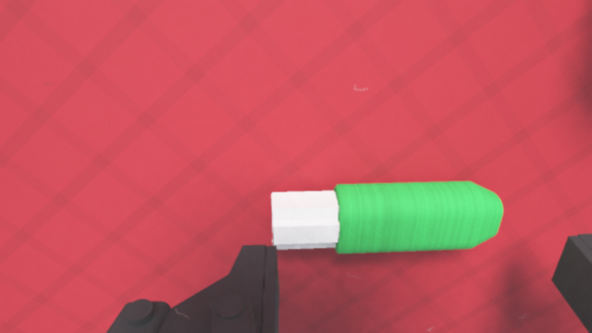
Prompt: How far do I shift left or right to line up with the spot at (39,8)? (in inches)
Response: 2.9 in left

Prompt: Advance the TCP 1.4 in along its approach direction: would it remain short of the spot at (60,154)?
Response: no

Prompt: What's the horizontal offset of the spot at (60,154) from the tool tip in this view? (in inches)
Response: 3.1 in left

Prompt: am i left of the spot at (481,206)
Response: yes

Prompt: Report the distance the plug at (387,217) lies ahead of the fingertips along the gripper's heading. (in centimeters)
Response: ~0.8 cm

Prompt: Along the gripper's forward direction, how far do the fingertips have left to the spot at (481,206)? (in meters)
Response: ~0.009 m

